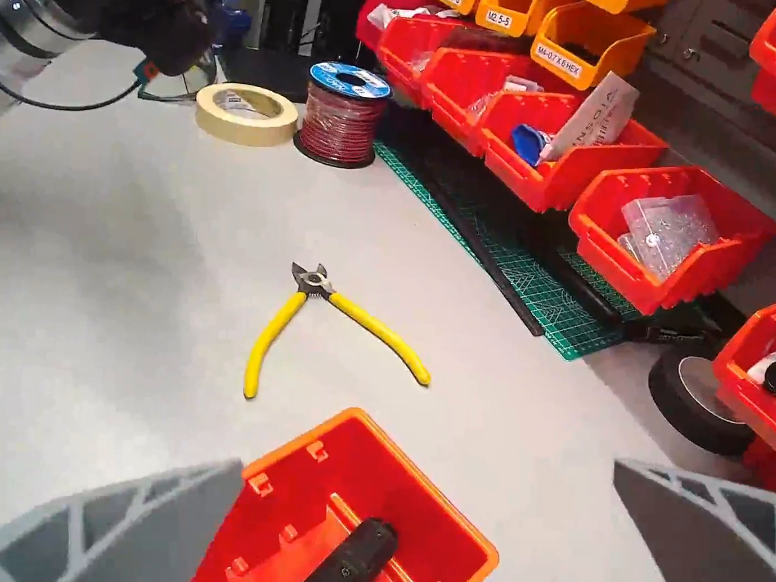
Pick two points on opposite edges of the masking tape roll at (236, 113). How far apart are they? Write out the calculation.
Actual size ≈ 11.1 cm
Edge pixels: (196, 106), (297, 123)
Apparent size = √((297 - 196)² + (123 - 106)²) = 102 px
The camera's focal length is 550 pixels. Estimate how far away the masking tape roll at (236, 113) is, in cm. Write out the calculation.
Depth = focal length × actual size / apparent size = 550 × 11.1 / 102 = 59.9 cm
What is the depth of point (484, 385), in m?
0.426
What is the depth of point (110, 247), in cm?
41.3
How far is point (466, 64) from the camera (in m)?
0.560
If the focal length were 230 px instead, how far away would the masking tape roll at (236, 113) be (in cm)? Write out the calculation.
Depth = focal length × actual size / apparent size = 230 × 11.1 / 102 = 25.0 cm
